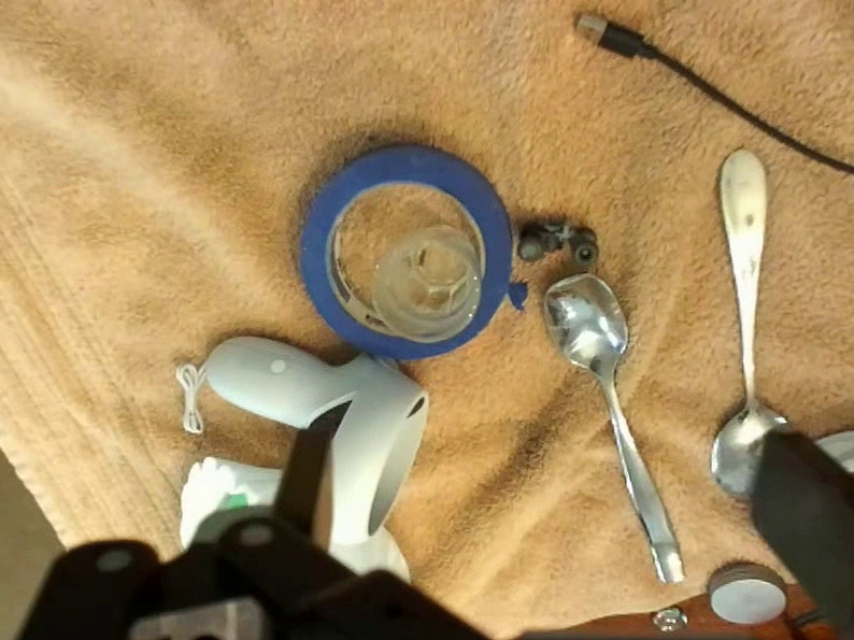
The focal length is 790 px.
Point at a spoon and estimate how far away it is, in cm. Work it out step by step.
Location: (738, 442)
Endpoints: (747, 496), (757, 158)
Size in the image = √((757 - 747)² + (496 - 158)²) = 338 px
Real size ≈ 18.7 cm
Distance = focal length · real size / size in the image = 790 · 18.7 / 338 = 43.7 cm
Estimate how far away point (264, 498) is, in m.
0.43
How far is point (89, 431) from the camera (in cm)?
49.5
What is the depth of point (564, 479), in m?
0.46
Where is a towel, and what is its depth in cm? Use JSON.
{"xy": [73, 141], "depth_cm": 42.2}
